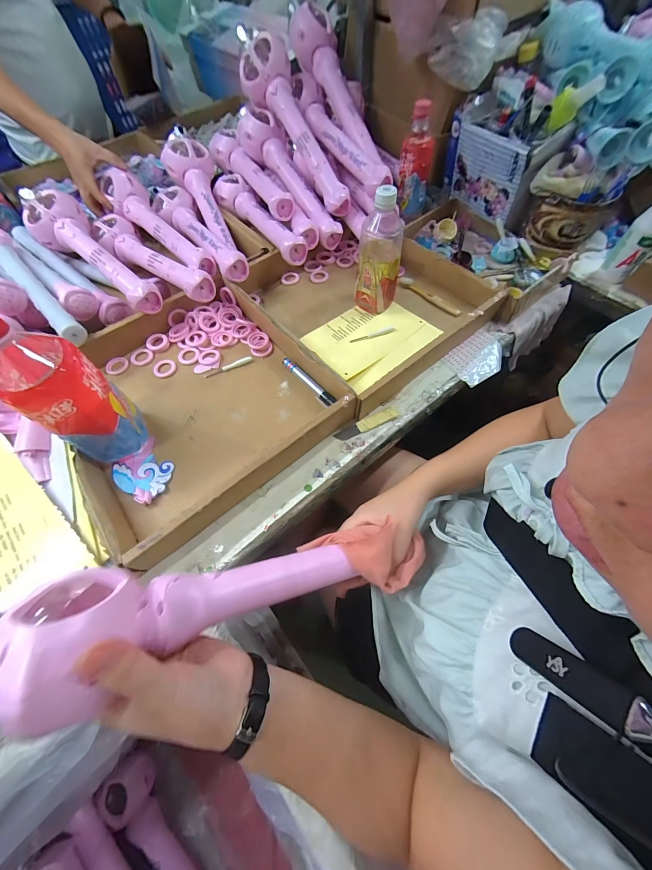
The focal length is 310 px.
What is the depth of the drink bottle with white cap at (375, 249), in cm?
51.5
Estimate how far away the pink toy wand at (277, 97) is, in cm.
59.0
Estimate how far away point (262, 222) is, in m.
0.60
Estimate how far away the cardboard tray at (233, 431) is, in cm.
47.6
